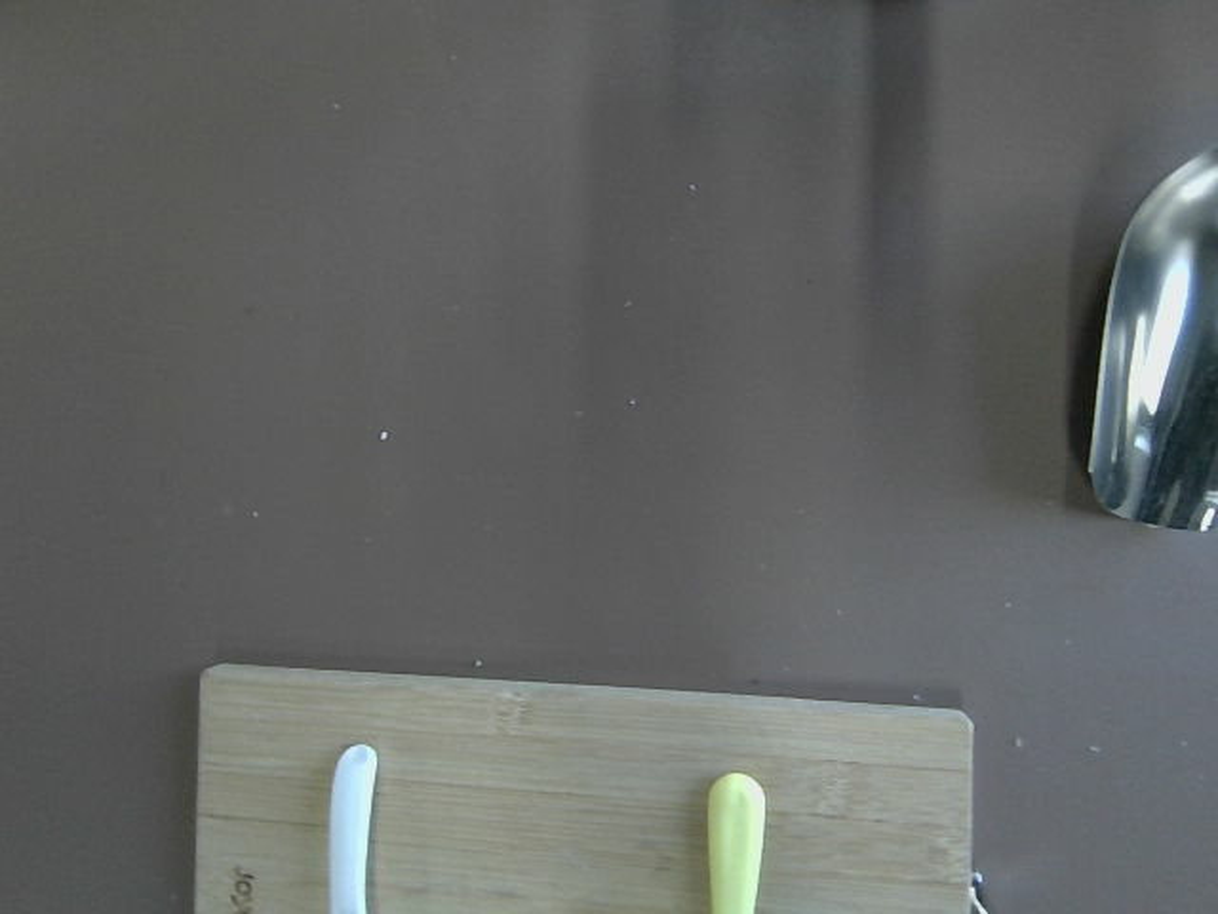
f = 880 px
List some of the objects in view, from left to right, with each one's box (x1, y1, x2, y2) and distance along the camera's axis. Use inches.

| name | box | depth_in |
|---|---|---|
| wooden cutting board | [196, 665, 972, 914] | 14.5 |
| white handle utensil | [329, 745, 377, 914] | 14.4 |
| yellow handle utensil | [708, 773, 765, 914] | 13.6 |
| metal scoop | [1089, 149, 1218, 531] | 13.1 |

